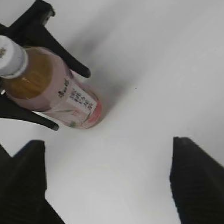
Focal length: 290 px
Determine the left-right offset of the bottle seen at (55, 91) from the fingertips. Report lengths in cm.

4.8 to the left

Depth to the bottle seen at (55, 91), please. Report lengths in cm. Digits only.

26.8

